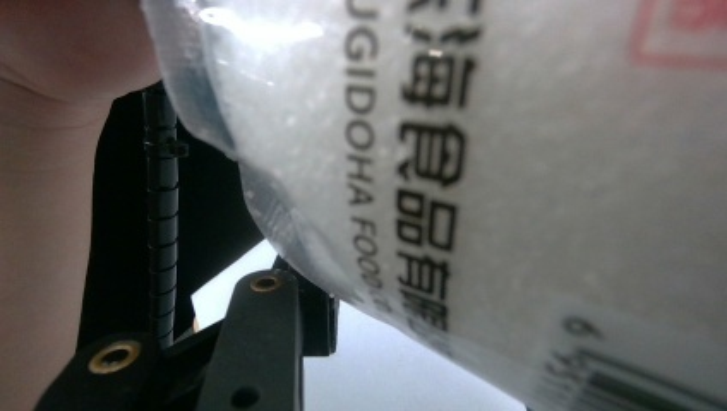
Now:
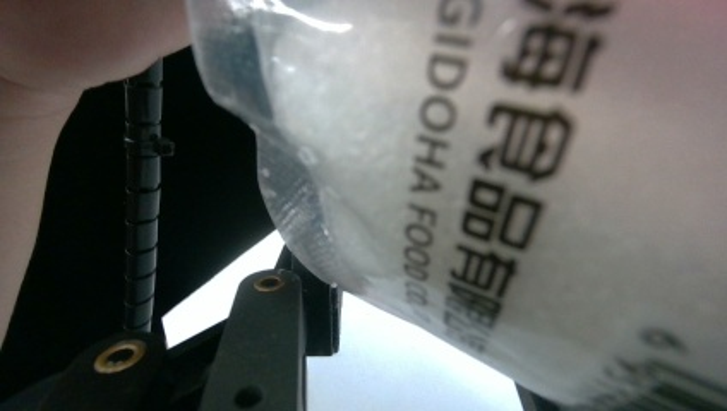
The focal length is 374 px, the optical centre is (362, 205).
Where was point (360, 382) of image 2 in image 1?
[392, 364]
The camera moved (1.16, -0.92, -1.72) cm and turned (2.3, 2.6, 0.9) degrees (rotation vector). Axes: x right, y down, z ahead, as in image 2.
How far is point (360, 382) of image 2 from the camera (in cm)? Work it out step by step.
Same point in image 1: (392, 364)
Lens distortion: small
With the camera's turn undone = (392, 364) rotated by (-2.3, -2.6, -0.9) degrees = (378, 381)
Parallax in x = 378 - 360 = 18 px
Pixels from centre = 378 - 362 = 16 px
Depth = (focal length * move right - pixels from centre * move ahead) / parallax = (374 * 1.16 - 16 * (-1.72)) / 18 = (433.84 - (-27.52)) / 18 = 461.36 / 18 = 25.6 cm
